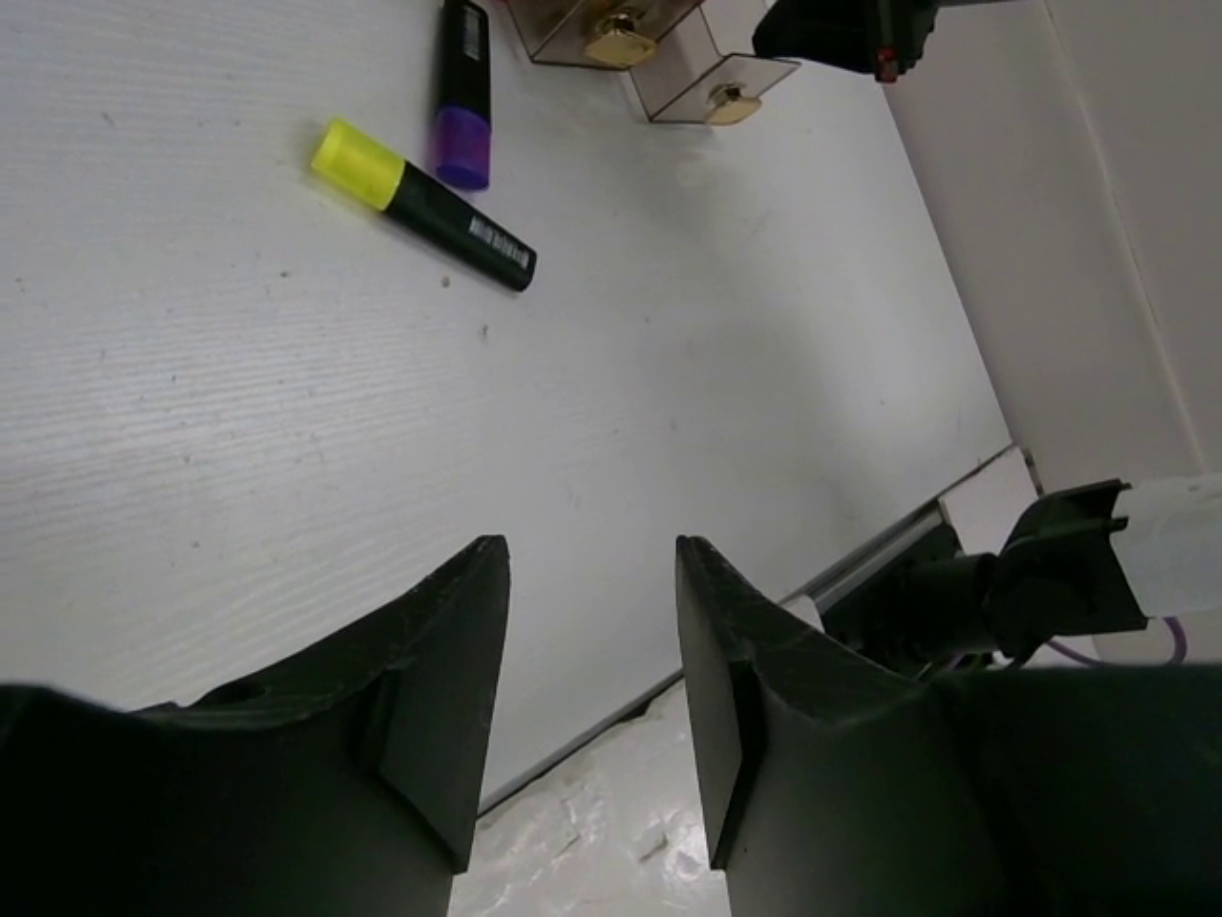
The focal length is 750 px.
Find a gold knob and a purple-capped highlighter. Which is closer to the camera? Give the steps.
Gold knob: at (732, 106), depth ~ 44.8 cm
Purple-capped highlighter: at (464, 77), depth ~ 34.7 cm
Compare the depths: 34.7 < 44.8
Answer: purple-capped highlighter
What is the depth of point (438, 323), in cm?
32.3
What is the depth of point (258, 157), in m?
0.287
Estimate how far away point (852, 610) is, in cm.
47.3
